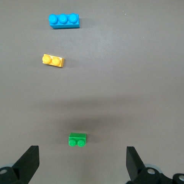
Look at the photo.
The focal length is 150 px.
Question: How much should the hand move up or down, in its own frame, to line up with the yellow block at (53, 60)?
Answer: 0.141 m up in the tool frame.

Question: Sideways move to line up with the yellow block at (53, 60), please.
Answer: Probably 0.119 m to the left.

Question: Would the yellow block at (53, 60) remain out ahead of the end effector after it moves 0.19 m forward? Yes or no?
Answer: yes

